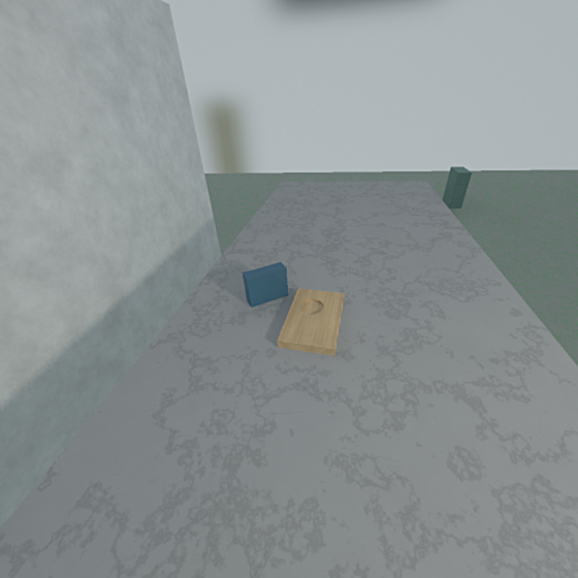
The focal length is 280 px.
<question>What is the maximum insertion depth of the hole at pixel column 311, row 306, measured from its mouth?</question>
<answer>roughly 0.5 cm</answer>
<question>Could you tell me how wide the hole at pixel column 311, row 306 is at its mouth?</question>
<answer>roughly 3.5 cm</answer>
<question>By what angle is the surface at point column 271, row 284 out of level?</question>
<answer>roughly 90°</answer>
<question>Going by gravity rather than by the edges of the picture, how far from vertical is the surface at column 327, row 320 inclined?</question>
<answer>roughly 90°</answer>
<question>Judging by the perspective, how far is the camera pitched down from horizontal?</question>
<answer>roughly 34°</answer>
